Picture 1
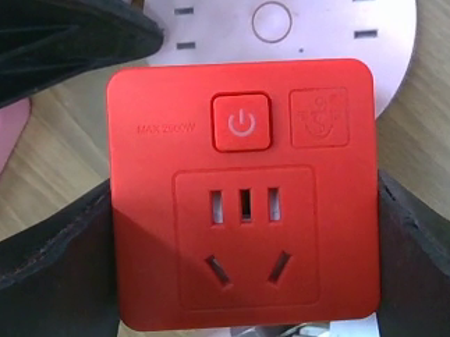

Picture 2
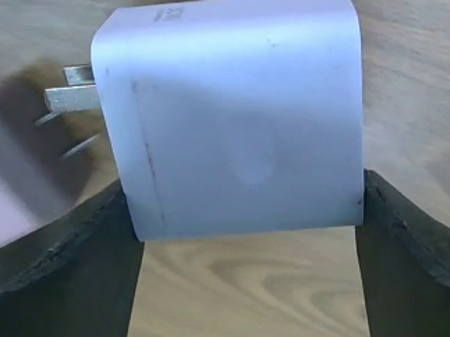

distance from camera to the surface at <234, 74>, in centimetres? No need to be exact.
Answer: 11 cm
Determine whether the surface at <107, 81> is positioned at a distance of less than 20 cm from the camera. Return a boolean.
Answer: true
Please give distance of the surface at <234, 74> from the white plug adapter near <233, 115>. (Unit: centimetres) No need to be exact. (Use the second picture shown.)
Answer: 1 cm
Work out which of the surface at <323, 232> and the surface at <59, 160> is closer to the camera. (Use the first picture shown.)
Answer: the surface at <323, 232>
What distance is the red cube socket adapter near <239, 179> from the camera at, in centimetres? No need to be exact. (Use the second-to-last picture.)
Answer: 12 cm
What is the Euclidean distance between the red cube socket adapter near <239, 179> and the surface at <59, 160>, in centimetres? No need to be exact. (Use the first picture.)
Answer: 16 cm
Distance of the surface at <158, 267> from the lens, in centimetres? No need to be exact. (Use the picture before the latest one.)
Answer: 12 cm
